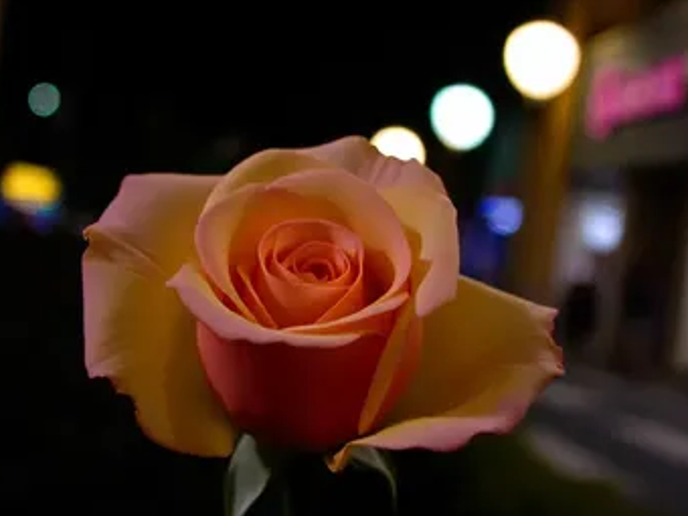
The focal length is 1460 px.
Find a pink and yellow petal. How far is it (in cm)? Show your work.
Location: (150, 312)
Opposite edges: (130, 177), (175, 450)
Span in the image = √((175 - 130)² + (450 - 177)²) = 277 px
Physical span ≈ 5.8 cm
Distance from the camera = focal length · physical span / span in the image = 1460 · 5.8 / 277 = 30.6 cm
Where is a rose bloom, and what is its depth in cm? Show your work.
Location: (306, 308)
Opposite edges: (83, 272), (557, 353)
Span in the image = √((557 - 83)² + (353 - 272)²) = 481 px
Physical span ≈ 10.0 cm
Distance from the camera = focal length · physical span / span in the image = 1460 · 10.0 / 481 = 30.4 cm
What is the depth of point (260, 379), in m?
0.288
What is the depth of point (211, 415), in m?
0.306
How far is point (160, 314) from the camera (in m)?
0.305
